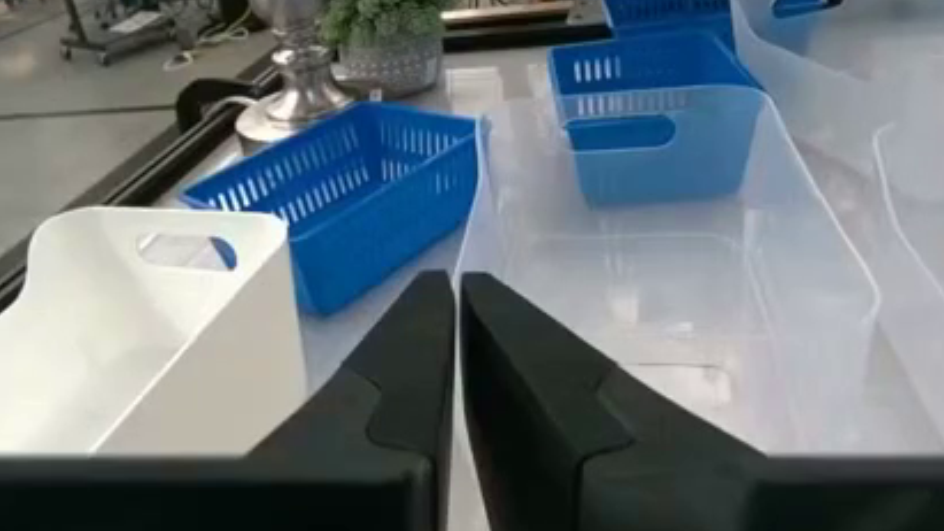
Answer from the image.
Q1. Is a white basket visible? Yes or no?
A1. yes

